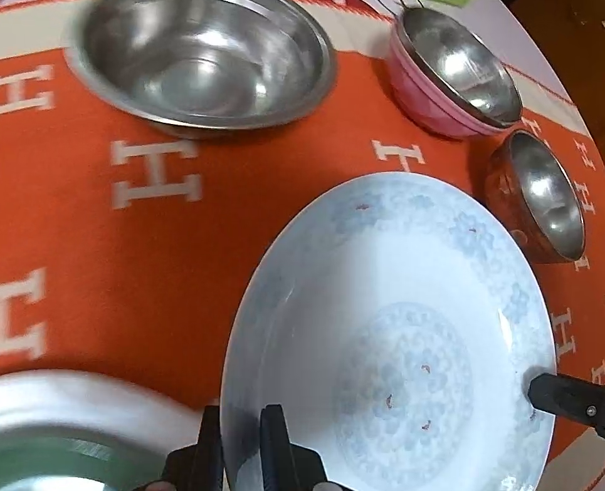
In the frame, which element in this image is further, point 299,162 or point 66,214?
point 299,162

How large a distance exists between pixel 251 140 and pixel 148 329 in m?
0.131

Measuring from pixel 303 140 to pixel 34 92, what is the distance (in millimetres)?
181

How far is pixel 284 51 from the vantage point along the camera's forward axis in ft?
0.781

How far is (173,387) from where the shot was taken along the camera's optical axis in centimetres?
16.9

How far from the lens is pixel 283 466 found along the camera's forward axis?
0.080m

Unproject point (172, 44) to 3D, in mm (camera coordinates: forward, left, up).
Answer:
(231, 81, 144)

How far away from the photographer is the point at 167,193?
0.202 m

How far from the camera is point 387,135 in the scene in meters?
0.286

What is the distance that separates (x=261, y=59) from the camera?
24.6 cm

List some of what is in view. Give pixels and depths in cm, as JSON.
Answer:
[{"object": "small steel bowl", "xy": [538, 196], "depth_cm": 29.2}, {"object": "large steel bowl", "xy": [204, 59], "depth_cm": 24.4}]

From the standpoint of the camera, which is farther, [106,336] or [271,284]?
[106,336]

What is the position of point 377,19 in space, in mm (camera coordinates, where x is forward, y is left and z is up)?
(357, -89, 245)

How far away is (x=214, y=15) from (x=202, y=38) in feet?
0.063

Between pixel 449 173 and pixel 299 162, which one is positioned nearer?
pixel 299 162

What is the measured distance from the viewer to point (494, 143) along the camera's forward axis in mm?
354

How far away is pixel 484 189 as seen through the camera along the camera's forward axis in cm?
29.0

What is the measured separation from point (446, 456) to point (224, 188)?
7.22 inches
